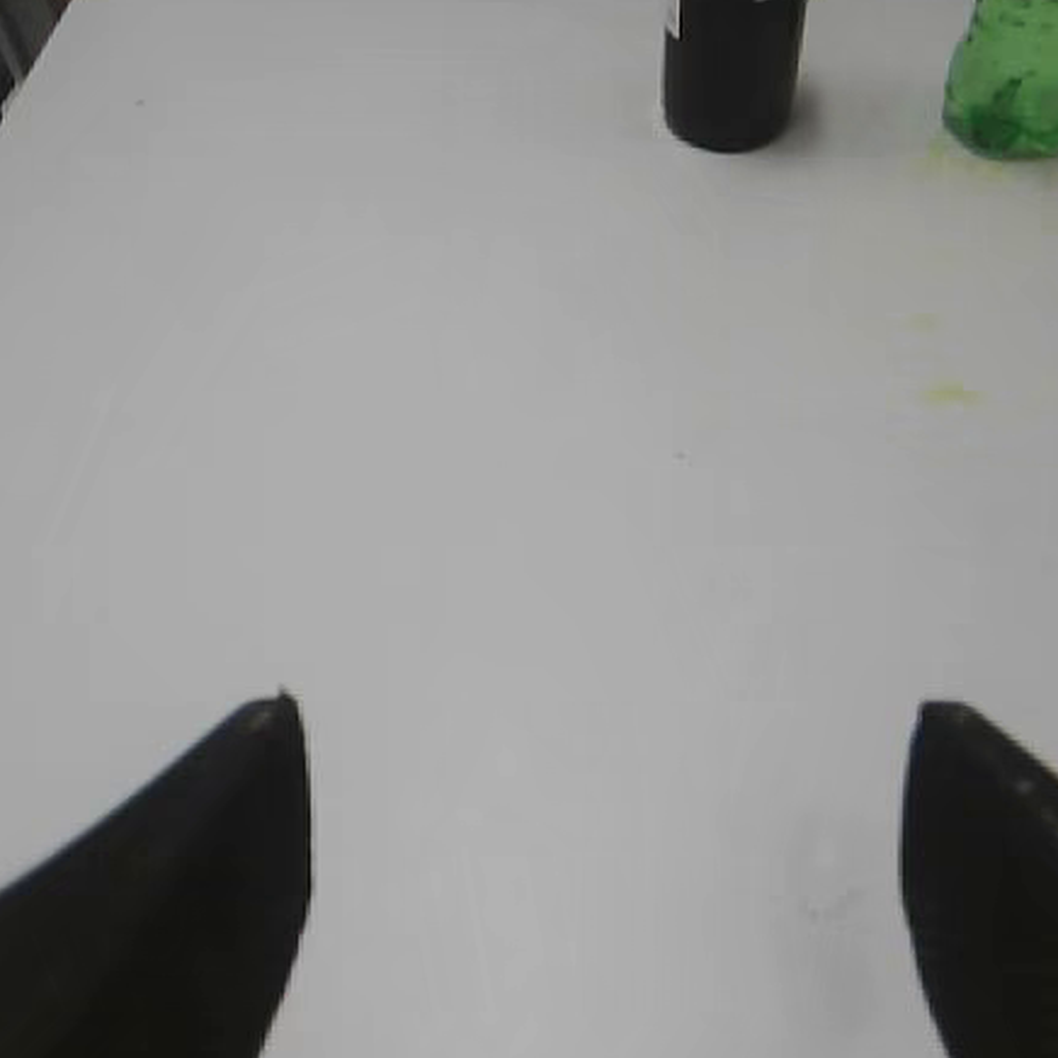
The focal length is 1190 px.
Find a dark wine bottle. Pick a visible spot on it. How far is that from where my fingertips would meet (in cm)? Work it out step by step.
Where the fingertips would meet: at (603, 795), depth ≈ 12.0 cm
Dark wine bottle: at (738, 35), depth ≈ 53.1 cm
Ahead = object depth - fingertip depth = 53.1 - 12.0 = 41.1 cm
Right of the fingertips ≈ 6.7 cm
Down from the fingertips ≈ -22.7 cm
Total distance = sqrt(ahead^2 + right^2 + down^2) = sqrt(41.1^2 + 6.7^2 + (-22.7)^2) = 47.4 cm
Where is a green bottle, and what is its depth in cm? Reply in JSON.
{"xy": [1037, 35], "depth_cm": 51.9}
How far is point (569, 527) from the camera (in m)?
0.437
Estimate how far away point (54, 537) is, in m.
0.437
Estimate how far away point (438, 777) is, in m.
0.377
